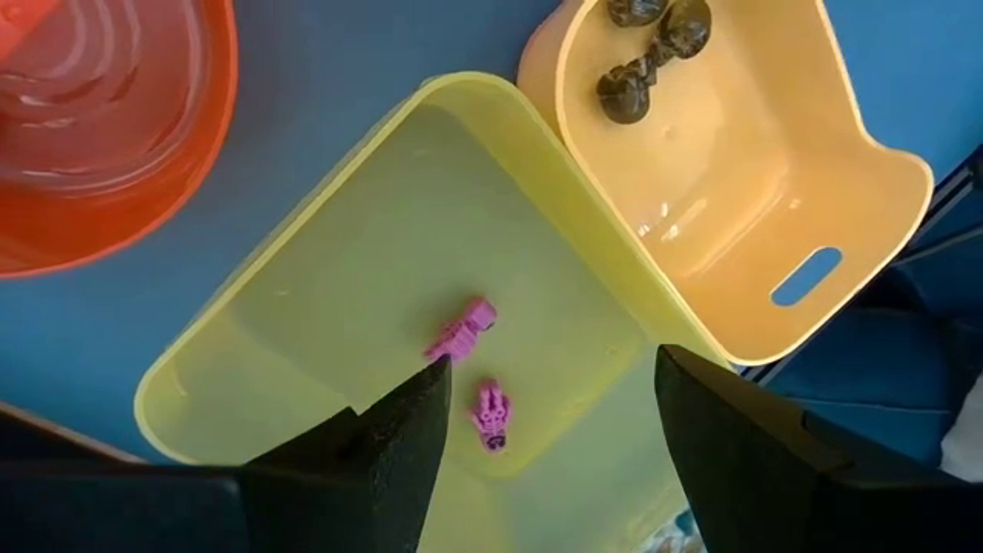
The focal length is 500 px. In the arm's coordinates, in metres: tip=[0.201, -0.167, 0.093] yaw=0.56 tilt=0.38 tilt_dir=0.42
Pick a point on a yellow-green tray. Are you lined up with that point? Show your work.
Yellow-green tray: pixel (307, 263)
Going straight down, the gripper lands at: (429, 238)
Error right in the image ≈ -0.045 m
Error up in the image ≈ -0.005 m
Image right, in the arm's axes = (cos(yaw), sin(yaw)) = (cos(0.56), sin(0.56)) = (0.847, 0.531)
Image up, in the arm's axes = (-sin(yaw), cos(yaw)) = (-0.531, 0.847)
Move = error right × image right + error up × image up = -0.045 × (0.847, 0.531) + (-0.005) × (-0.531, 0.847) = (-0.035, -0.028) m
Target = tip + move = (0.201, -0.167) + (-0.035, -0.028) = (0.166, -0.195) m
Distance to move = √((-0.035)² + (-0.028)²) = 0.045 m
Lined up (within 0.02 m)? 0.045 ≥ 0.02, so no
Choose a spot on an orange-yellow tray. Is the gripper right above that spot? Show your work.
Orange-yellow tray: pixel (770, 169)
Going straight down, the gripper lands at: (429, 238)
Error right in the image ≈ 0.158 m
Error up in the image ≈ 0.019 m
Image right, in the arm's axes = (cos(yaw), sin(yaw)) = (cos(0.56), sin(0.56)) = (0.847, 0.531)
Image up, in the arm's axes = (-sin(yaw), cos(yaw)) = (-0.531, 0.847)
Move = error right × image right + error up × image up = 0.158 × (0.847, 0.531) + 0.019 × (-0.531, 0.847) = (0.124, 0.100) m
Target = tip + move = (0.201, -0.167) + (0.124, 0.100) = (0.325, -0.067) m
Distance to move = √(0.124² + 0.100²) = 0.159 m
Lined up (within 0.02 m)? 0.159 ≥ 0.02, so no
